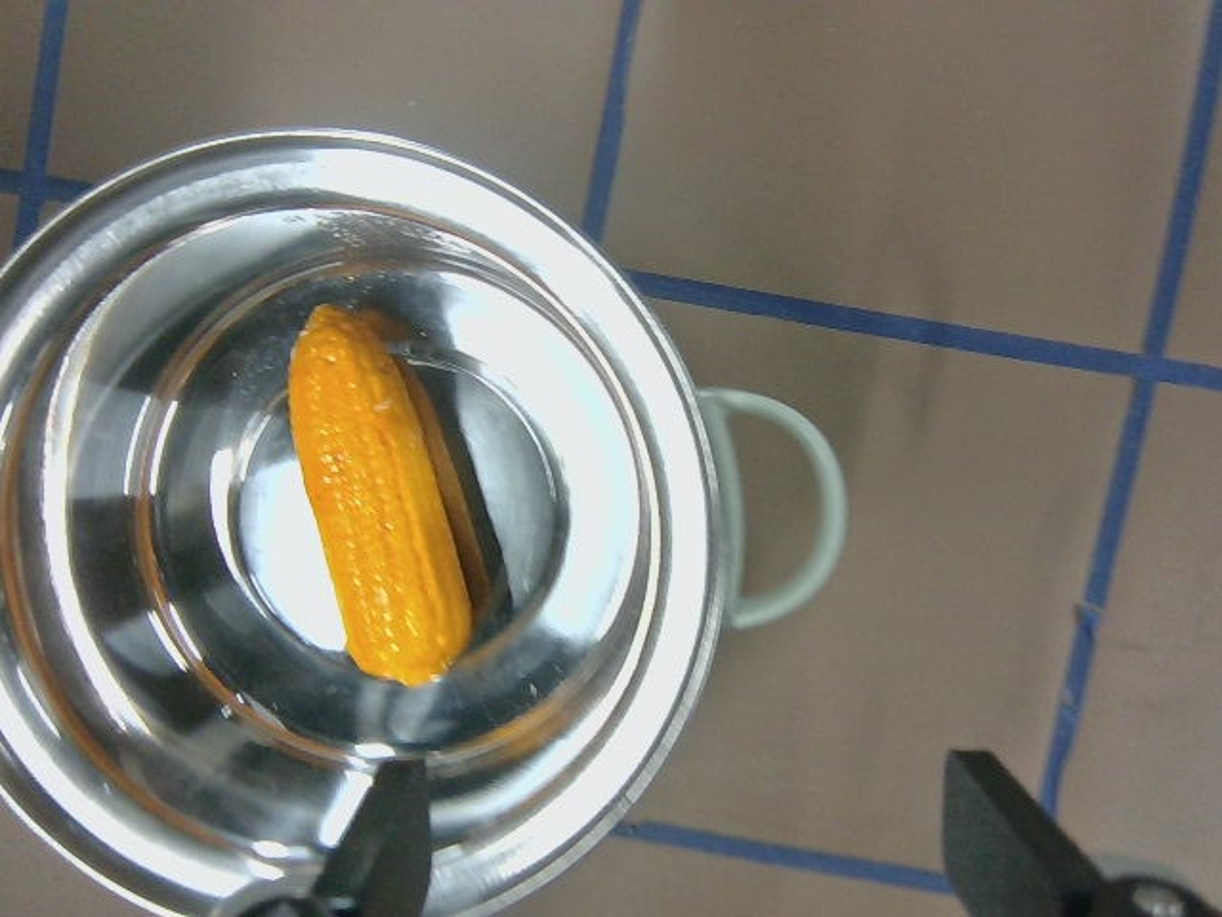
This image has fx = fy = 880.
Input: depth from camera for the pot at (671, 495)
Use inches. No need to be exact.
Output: 10 inches
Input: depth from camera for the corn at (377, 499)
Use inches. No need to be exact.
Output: 12 inches
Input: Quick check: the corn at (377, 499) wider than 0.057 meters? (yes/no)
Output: no
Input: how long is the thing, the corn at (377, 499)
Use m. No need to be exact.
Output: 0.13 meters
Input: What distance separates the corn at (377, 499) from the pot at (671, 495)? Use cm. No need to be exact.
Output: 11 centimeters
